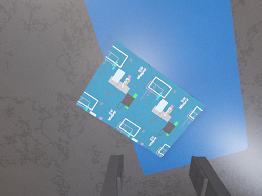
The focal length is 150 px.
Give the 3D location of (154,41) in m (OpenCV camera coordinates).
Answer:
(0.042, -0.102, 0.270)

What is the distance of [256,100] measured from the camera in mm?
292

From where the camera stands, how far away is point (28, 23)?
0.885 feet

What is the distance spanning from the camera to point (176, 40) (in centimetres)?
26.8

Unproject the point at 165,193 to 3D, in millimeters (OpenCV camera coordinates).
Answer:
(84, 230, 354)

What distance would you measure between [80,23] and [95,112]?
163 millimetres

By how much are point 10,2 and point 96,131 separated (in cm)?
27.3

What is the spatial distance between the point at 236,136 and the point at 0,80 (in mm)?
488

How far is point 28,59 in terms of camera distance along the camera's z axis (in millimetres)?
285

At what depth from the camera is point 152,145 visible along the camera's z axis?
1.018 feet

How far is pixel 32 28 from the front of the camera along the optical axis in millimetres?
272

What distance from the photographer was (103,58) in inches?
11.05

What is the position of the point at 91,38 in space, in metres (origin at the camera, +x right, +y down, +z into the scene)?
(-0.071, -0.106, 0.273)

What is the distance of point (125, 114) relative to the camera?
0.295 m

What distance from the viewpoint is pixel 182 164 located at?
33.2 cm

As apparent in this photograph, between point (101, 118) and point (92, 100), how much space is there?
0.039 meters

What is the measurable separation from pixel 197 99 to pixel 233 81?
2.97 inches
